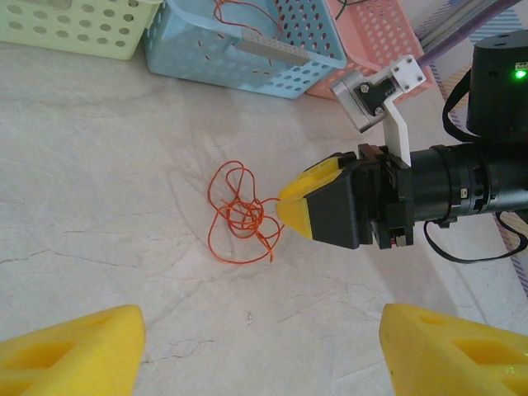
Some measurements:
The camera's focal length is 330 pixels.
What's the left-right and up-down distance between where the gripper is pointing and the light green basket at pixel (x=100, y=28), in cm? Left by 12.7 centimeters, then up by 8.3 centimeters
How far do I need to slide sideways to line up with the blue basket at pixel (x=190, y=45), in cm? Left by 6.1 centimeters
How far must I push the gripper forward so the fingertips line up with the light green basket at pixel (x=100, y=28), in cm? ~22.3 centimeters
How far is it, along the gripper's heading, from the fingertips to the blue basket at pixel (x=190, y=45), in cm? ~24.5 centimeters
